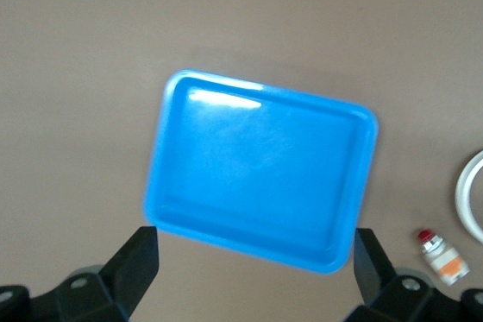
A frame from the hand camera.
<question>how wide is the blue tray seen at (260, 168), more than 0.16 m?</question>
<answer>Yes.</answer>
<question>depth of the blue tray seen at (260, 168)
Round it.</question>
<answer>55 cm.</answer>
